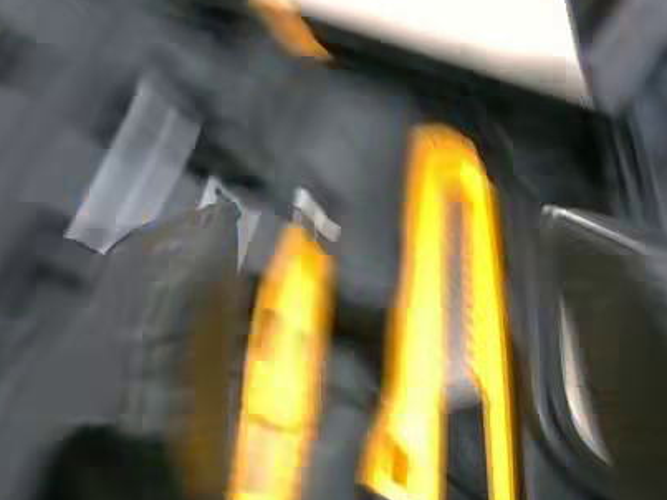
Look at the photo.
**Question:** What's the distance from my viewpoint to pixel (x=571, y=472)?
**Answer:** 0.169 metres

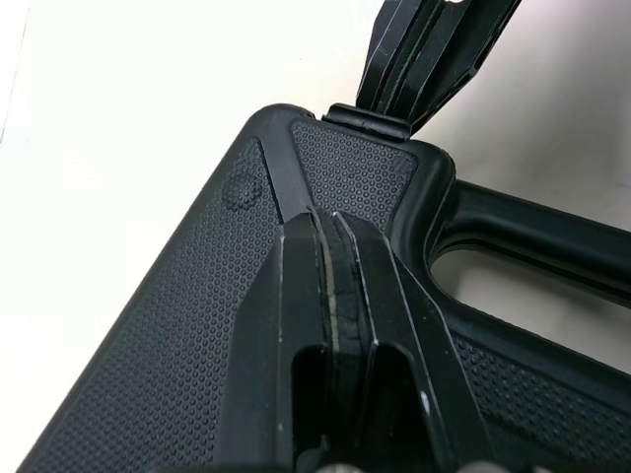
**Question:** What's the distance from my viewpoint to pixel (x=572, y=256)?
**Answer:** 0.095 metres

